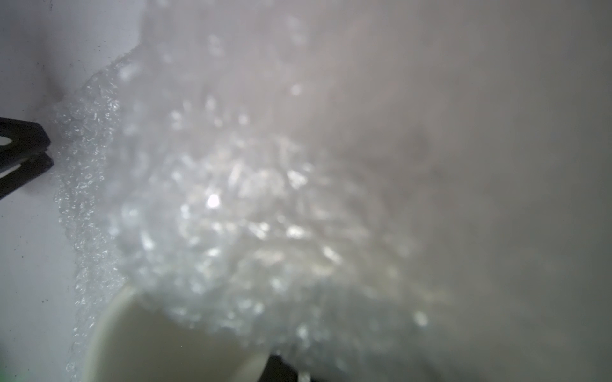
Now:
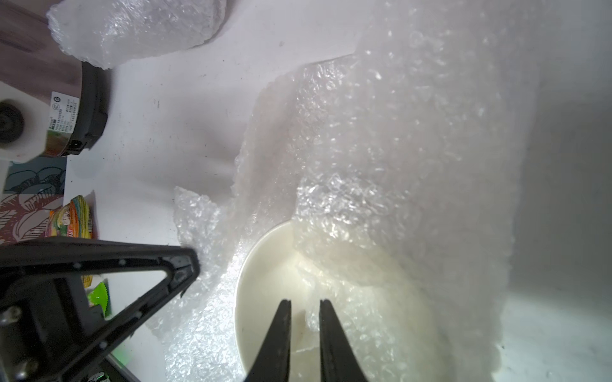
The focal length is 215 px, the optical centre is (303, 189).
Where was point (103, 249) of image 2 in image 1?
moved
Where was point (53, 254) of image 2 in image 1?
moved
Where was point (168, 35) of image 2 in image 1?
out of view
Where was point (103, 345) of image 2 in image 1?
moved
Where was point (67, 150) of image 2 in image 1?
out of view
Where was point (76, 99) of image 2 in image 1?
out of view
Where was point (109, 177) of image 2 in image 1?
out of view
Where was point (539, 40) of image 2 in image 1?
out of view
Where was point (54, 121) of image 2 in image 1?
out of view
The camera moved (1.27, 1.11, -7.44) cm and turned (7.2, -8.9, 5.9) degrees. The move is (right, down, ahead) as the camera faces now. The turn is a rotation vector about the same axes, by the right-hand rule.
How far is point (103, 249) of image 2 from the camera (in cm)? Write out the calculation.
Same point in image 1: it moved, so can't triangulate
Depth ~ 10.9 cm
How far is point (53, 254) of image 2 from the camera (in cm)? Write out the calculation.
Same point in image 1: it moved, so can't triangulate
Depth ~ 9.6 cm
